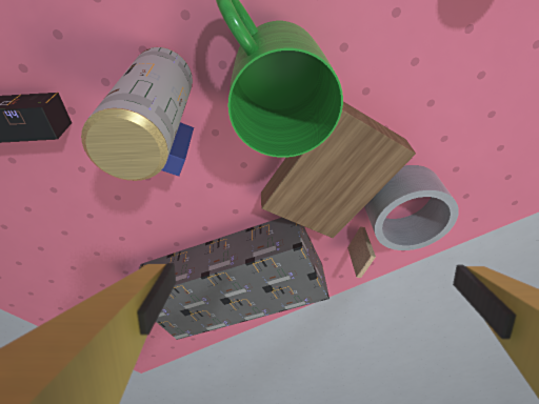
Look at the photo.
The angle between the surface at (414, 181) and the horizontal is 90°.
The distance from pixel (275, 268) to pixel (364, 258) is 11.4cm.
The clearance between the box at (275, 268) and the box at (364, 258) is 4.3cm.
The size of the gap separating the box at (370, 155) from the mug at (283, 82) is 1.8cm.
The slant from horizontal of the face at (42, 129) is 0°.
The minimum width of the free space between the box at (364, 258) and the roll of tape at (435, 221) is 1.7cm.
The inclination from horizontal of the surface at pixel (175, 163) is 2°.
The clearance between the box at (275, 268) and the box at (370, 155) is 0.5cm.
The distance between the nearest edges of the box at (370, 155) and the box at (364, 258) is 4.3cm.
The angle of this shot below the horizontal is 50°.
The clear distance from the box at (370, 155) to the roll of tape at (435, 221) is 0.8cm.
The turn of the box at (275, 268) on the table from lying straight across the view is 22°.
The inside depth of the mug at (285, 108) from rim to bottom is 8.2cm.
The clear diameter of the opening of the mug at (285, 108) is 8.1cm.
